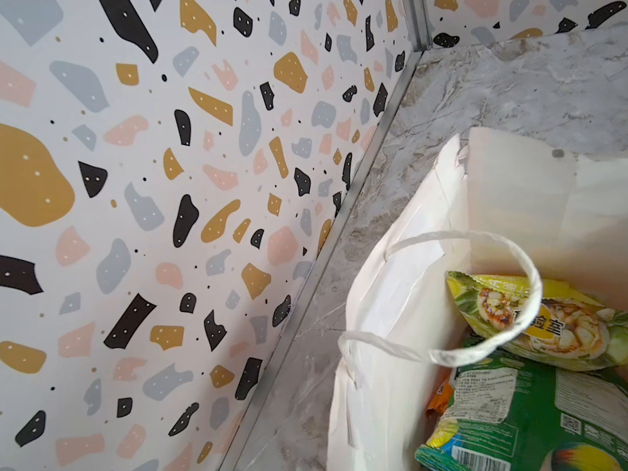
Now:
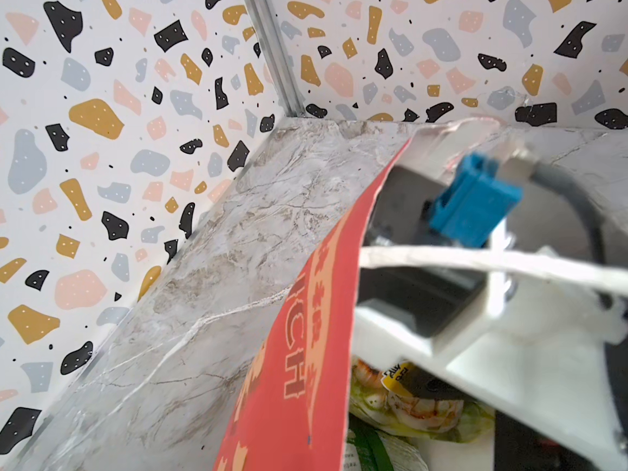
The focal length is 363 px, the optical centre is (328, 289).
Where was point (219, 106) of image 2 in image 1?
[368, 47]
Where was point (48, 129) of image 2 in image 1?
[261, 88]
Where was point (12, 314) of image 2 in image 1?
[243, 272]
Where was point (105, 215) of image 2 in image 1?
[296, 171]
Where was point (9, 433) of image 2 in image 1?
[245, 381]
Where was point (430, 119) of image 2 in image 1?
[592, 25]
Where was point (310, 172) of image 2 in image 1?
[474, 102]
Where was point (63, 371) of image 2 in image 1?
[274, 323]
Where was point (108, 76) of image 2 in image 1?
[297, 26]
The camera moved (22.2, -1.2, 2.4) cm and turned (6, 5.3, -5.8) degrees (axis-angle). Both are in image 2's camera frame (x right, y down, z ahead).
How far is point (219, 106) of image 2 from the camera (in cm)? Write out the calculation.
In image 1: (368, 47)
Lens distortion: small, but non-square pixels can throw off triangulation
Depth by eye ≈ 60.0 cm
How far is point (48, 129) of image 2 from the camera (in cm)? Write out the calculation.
In image 1: (261, 88)
Lens distortion: small, but non-square pixels can throw off triangulation
Depth by eye ≈ 41.5 cm
